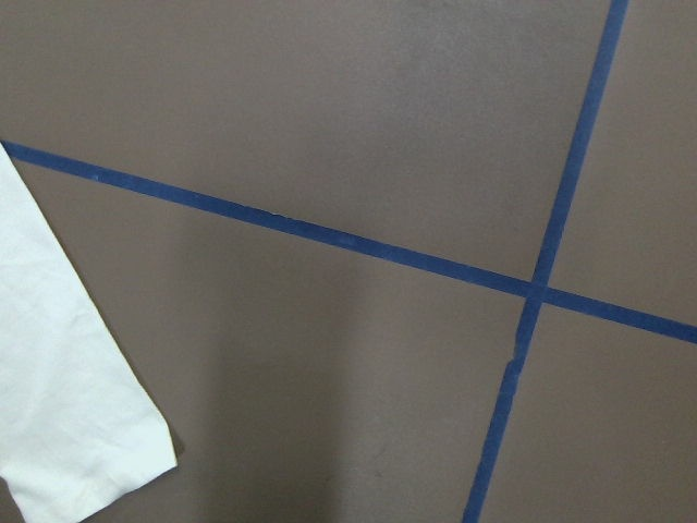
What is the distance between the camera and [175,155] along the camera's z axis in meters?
0.321

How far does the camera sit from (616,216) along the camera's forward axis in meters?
0.304

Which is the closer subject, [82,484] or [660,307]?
[660,307]

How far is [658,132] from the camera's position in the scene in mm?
301

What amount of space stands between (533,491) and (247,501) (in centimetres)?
18.0

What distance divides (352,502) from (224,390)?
0.355ft

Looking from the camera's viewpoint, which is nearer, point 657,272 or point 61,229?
point 657,272

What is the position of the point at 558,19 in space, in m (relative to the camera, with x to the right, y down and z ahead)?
(0.126, -0.145, 0.303)

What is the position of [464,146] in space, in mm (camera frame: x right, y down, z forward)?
(70, -70, 309)

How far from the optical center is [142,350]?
327mm

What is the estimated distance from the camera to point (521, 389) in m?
0.312

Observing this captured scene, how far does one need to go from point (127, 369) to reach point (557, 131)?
308mm

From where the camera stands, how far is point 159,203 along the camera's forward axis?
323 mm

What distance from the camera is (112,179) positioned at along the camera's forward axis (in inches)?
12.75

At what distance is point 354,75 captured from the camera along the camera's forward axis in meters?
0.312

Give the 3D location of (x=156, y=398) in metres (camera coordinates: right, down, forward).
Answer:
(-0.126, 0.090, 0.327)

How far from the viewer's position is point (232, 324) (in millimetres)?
322

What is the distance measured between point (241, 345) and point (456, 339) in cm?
13.7

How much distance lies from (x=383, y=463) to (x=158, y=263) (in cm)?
19.2

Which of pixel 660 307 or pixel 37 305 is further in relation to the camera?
pixel 37 305

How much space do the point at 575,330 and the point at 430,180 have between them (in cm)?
12.8
